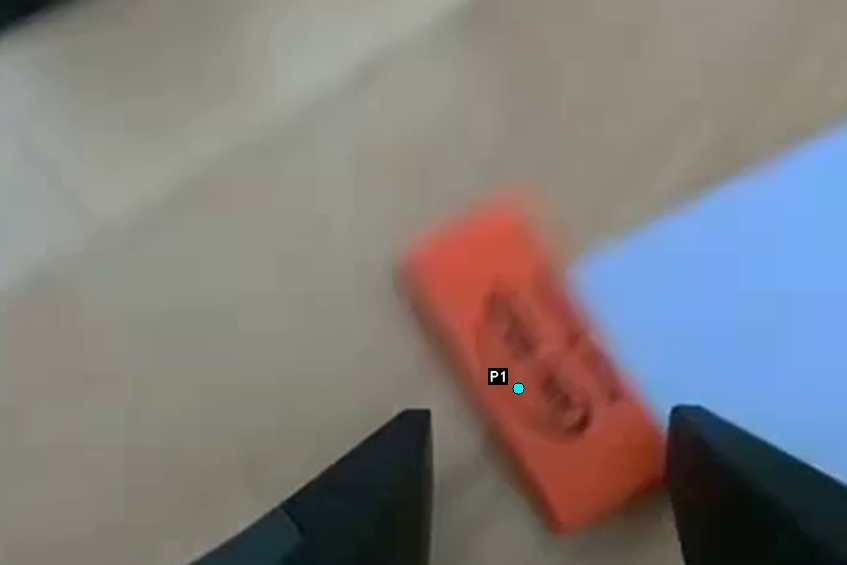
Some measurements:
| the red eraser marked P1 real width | 0.021 m. |
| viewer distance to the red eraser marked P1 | 0.115 m. |
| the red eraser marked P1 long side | 0.051 m. |
